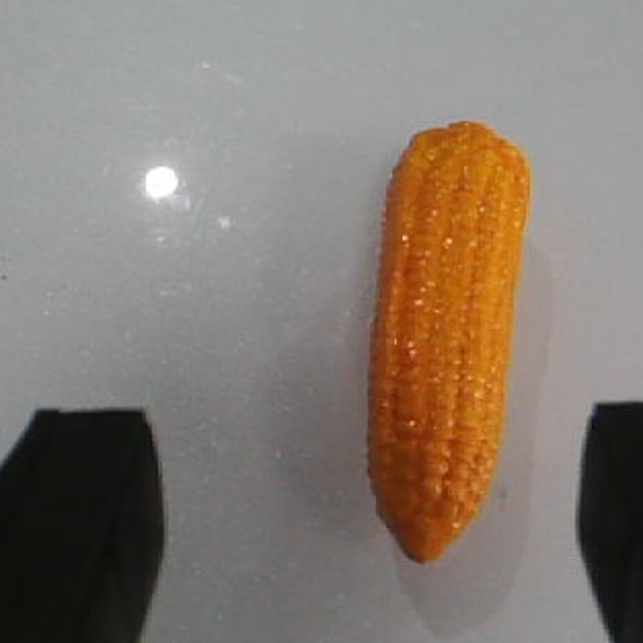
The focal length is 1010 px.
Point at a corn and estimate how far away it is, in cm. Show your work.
Position in the image: (461, 185)
Edges: (416, 559), (466, 122)
Span in the image = √((466 - 416)² + (559 - 122)²) = 440 px
True span ≈ 13.4 cm
Distance = focal length × true span / span in the image = 1010 × 13.4 / 440 = 30.8 cm
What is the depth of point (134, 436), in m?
0.107
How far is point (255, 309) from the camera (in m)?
0.341
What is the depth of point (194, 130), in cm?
37.6
